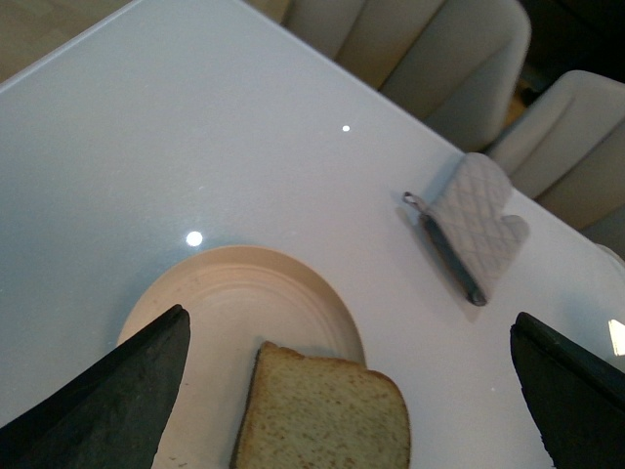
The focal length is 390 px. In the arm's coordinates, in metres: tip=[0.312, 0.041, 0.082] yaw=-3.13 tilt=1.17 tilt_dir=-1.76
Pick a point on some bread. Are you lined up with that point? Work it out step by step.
Bread: pixel (319, 412)
Spot straight below the gripper: (169, 436)
Error right in the image ≈ 0.106 m
Error up in the image ≈ 0.022 m
Image right, in the arm's axes = (cos(yaw), sin(yaw)) = (cos(-3.13), sin(-3.13)) = (-1.000, -0.012)
Image up, in the arm's axes = (-sin(yaw), cos(yaw)) = (0.012, -1.000)
Move = error right · image right + error up · image up = 0.106 · (-1.000, -0.012) + 0.022 · (0.012, -1.000) = (-0.106, -0.023) m
New position = tip + move = (0.312, 0.041) + (-0.106, -0.023) = (0.206, 0.018) m
Length of the move = √((-0.106)² + (-0.023)²) = 0.108 m
Lined up (within 0.02 m)? 0.108 ≥ 0.02, so no
